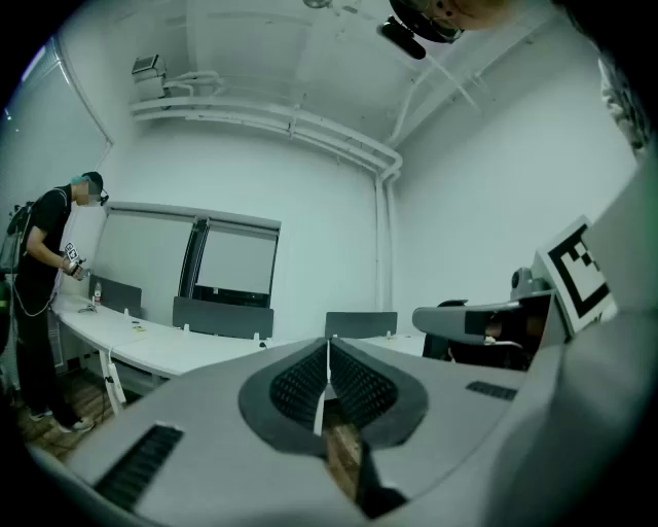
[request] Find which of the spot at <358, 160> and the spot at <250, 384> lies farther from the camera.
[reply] the spot at <358, 160>
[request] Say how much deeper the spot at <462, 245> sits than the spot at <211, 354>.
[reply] 46 centimetres
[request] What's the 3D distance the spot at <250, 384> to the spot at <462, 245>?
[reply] 164 centimetres
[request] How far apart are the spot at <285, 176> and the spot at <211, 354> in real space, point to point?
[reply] 163 centimetres
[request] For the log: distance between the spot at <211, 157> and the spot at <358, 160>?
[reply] 167 centimetres
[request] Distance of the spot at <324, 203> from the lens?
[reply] 157 centimetres
